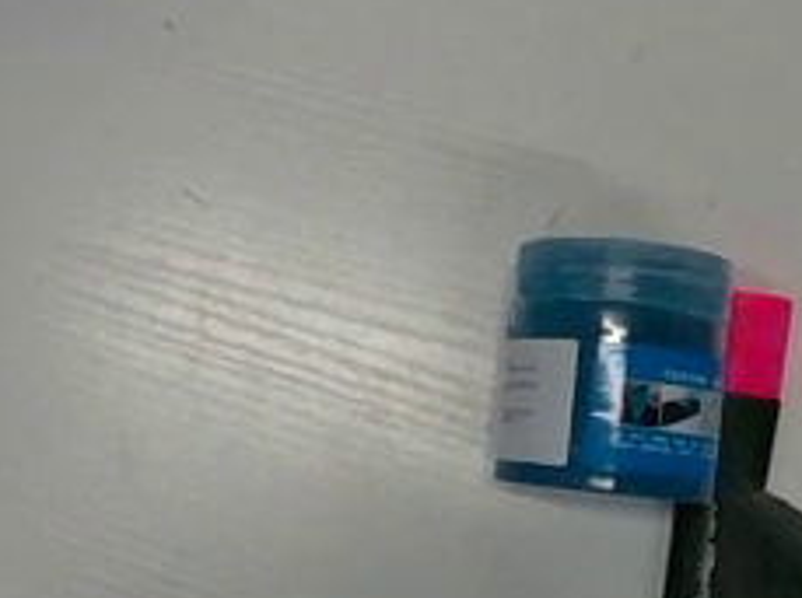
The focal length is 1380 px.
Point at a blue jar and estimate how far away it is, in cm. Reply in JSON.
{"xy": [614, 368], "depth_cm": 37.7}
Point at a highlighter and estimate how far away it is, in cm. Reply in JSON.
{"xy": [737, 452], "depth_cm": 42.2}
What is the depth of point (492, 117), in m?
0.448
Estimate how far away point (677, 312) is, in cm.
38.2
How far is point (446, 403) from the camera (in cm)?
44.0
